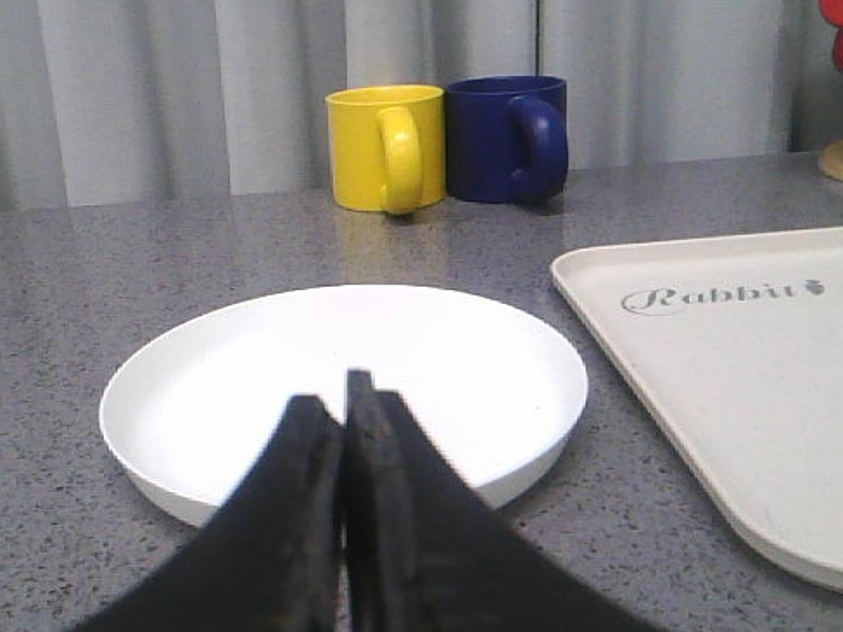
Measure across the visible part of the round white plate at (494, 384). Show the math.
Physical size ≈ 17.9 cm
Edges: (100, 415), (586, 385)
Size in pixels = √((586 − 100)² + (415 − 385)²) = 487 px
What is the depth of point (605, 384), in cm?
34.7
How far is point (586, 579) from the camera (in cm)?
24.0
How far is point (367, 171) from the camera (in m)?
0.61
